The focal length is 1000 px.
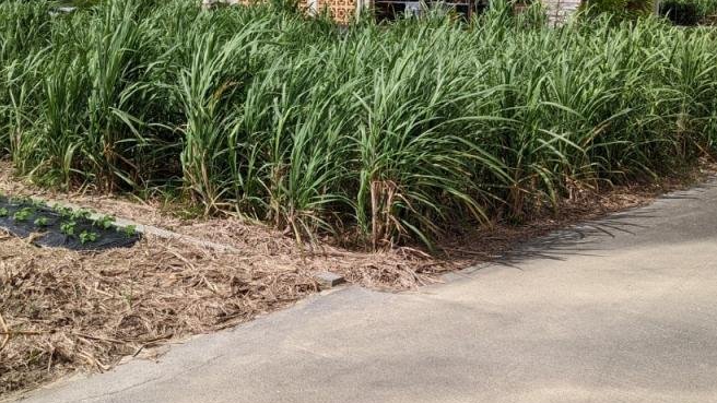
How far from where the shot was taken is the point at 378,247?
21.7ft

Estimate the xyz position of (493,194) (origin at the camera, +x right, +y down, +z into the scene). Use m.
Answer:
(1.02, -0.05, 7.61)

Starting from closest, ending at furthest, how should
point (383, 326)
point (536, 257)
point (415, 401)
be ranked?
point (415, 401) < point (383, 326) < point (536, 257)

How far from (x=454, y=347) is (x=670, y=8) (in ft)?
69.9

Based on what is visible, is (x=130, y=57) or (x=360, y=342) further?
(x=130, y=57)

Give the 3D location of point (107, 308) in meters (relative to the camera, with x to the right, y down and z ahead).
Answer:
(-1.36, 0.58, 5.38)

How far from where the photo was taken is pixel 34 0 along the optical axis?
433 inches

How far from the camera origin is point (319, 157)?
665cm

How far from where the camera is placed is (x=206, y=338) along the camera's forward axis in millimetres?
5218

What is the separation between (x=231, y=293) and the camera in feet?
18.8

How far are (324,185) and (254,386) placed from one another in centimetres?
237

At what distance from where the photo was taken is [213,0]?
13.4m

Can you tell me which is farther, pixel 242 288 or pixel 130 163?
pixel 130 163

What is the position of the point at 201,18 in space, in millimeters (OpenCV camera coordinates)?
(-1537, -1799, 9692)

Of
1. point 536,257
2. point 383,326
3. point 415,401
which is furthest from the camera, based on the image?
point 536,257

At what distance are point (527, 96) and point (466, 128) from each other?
3.31 ft

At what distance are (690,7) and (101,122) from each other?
20073 mm

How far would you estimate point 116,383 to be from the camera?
4.63 meters

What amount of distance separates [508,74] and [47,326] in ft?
15.2

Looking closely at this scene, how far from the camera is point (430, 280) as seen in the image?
623cm

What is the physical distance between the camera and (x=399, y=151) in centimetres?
652

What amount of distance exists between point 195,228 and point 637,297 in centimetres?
297
